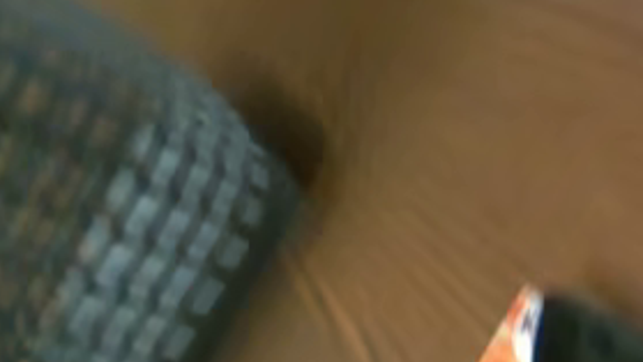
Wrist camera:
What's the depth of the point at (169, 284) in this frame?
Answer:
Around 449 millimetres.
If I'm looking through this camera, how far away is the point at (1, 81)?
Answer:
Around 352 millimetres.
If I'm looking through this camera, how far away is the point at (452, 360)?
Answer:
It's about 368 millimetres away.
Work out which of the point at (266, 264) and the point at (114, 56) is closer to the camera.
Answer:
The point at (114, 56) is in front.
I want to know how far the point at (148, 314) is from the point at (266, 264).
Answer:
Best guess: 80 millimetres.
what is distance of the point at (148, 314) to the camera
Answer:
It's 452 millimetres away.
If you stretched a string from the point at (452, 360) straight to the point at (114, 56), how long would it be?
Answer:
Around 235 millimetres, point to point.
